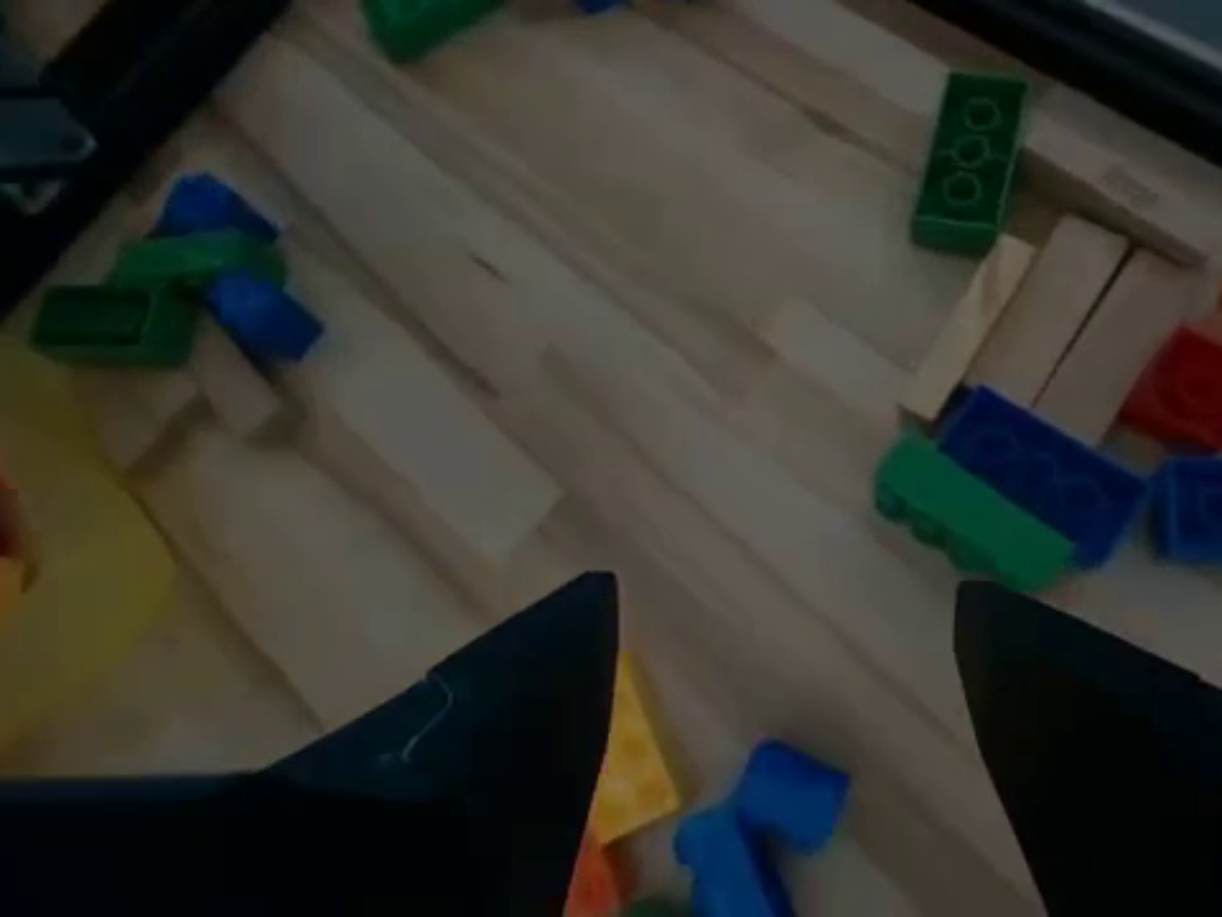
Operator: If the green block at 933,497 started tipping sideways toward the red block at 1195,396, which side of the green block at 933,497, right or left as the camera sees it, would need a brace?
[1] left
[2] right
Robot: 2
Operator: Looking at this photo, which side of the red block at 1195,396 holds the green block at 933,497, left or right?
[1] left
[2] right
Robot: 1
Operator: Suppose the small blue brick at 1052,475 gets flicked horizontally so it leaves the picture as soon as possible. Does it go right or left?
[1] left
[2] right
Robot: 2
